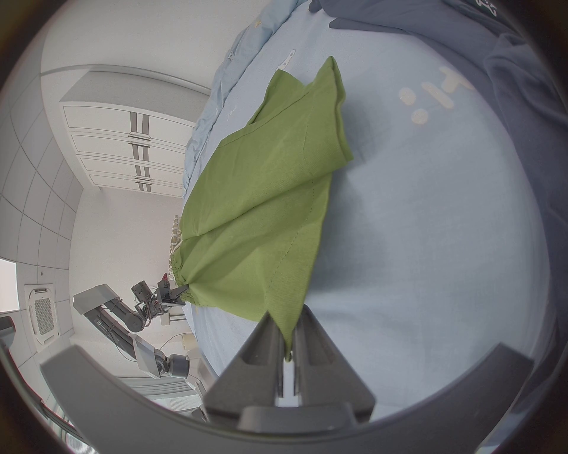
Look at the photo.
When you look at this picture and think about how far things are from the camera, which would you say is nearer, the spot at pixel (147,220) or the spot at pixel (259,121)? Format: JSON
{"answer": "spot at pixel (259,121)"}

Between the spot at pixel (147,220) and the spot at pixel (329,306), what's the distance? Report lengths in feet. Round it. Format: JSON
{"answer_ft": 10}

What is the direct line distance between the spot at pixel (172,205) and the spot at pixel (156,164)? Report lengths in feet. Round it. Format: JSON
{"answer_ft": 3}

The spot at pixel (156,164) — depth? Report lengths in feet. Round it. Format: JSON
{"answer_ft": 5}

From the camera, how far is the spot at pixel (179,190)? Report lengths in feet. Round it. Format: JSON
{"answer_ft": 7}

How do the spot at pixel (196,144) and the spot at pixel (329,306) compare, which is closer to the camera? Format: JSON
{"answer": "spot at pixel (329,306)"}

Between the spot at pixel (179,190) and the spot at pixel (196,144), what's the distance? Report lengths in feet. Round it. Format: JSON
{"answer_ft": 5}

